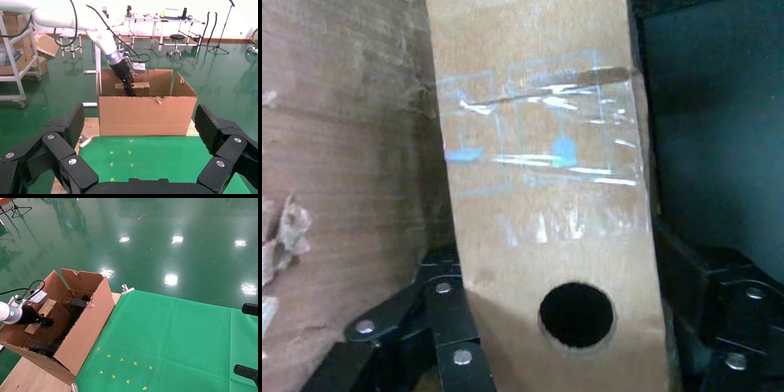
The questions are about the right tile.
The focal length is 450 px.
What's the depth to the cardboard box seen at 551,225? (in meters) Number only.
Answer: 0.124
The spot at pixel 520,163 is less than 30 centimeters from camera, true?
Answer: Yep
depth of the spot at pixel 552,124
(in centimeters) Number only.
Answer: 12.4
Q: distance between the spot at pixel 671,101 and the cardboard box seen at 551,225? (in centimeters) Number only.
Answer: 14.0
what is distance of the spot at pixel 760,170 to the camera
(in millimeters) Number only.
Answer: 217
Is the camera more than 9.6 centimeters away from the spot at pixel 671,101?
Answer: Yep
